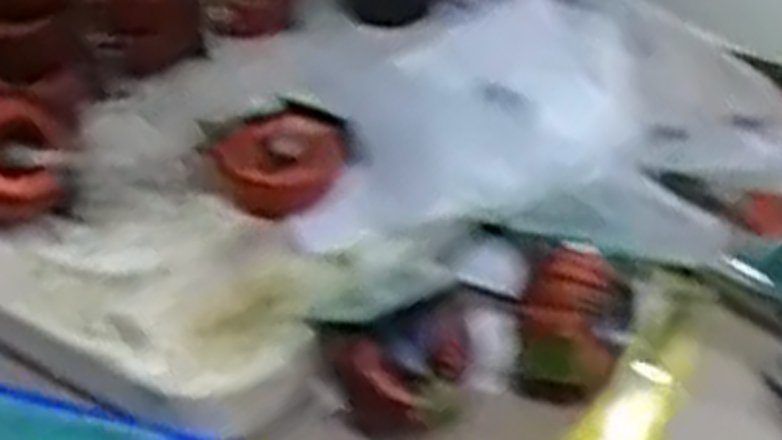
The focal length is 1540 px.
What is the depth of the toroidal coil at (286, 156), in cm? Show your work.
Edge pixels: (206, 152), (349, 152)
Physical size ≈ 5.2 cm
Apparent size = 349 - 206 = 143 px
Depth = focal length × physical size / apparent size = 1540 × 5.2 / 143 = 56.0 cm
